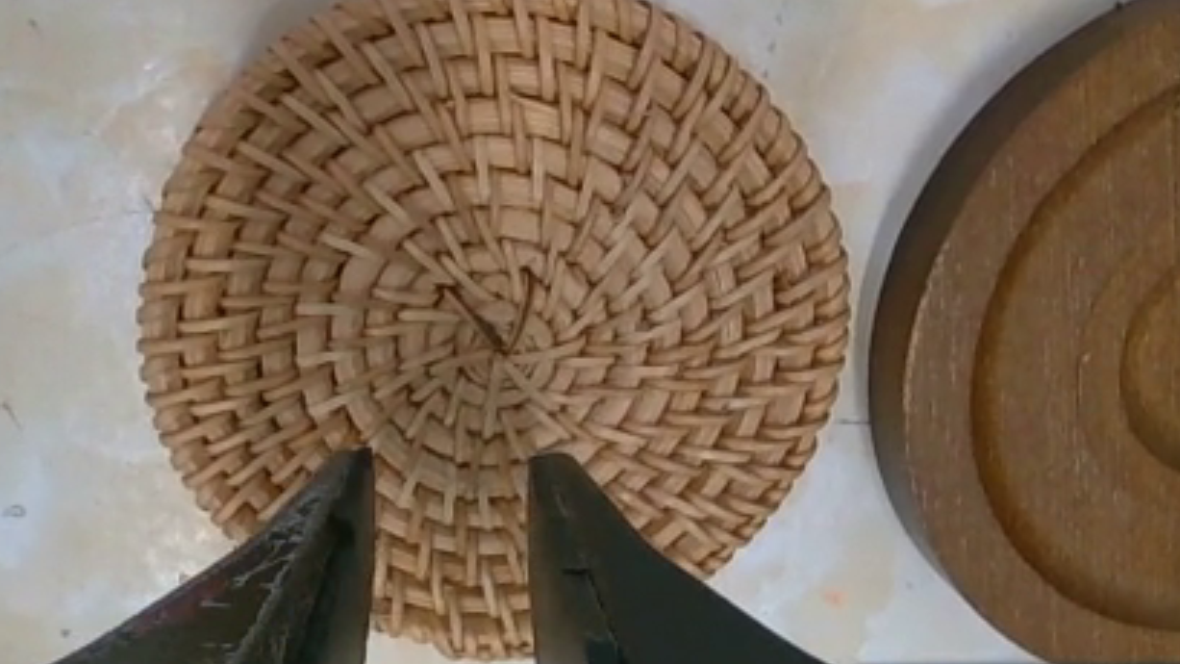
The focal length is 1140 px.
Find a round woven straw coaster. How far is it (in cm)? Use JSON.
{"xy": [494, 217], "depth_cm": 15.2}
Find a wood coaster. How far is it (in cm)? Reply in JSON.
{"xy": [1135, 353], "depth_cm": 16.7}
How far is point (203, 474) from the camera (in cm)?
16.0
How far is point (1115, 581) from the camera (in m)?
0.174
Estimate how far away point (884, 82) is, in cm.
15.7
